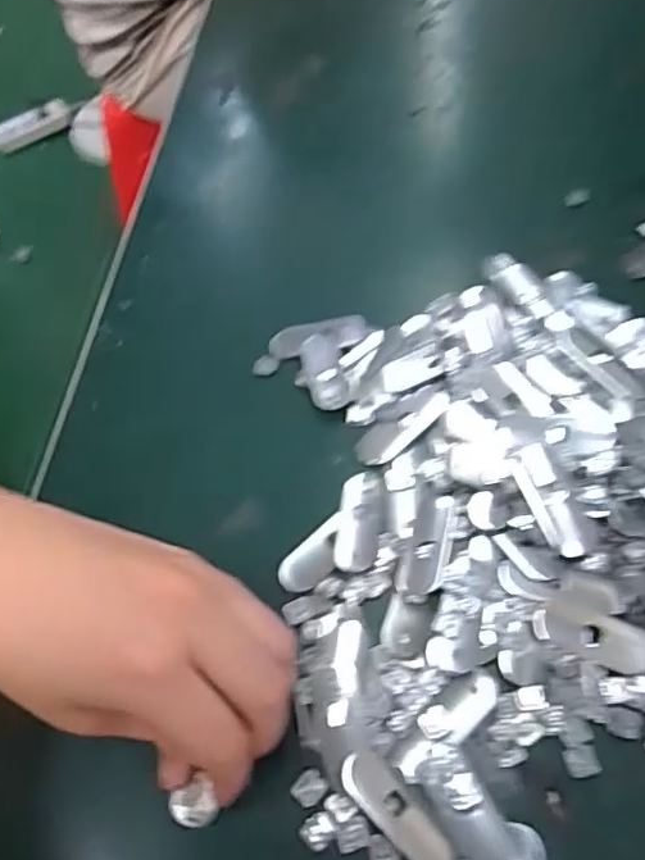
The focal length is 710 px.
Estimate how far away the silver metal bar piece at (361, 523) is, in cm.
32.3
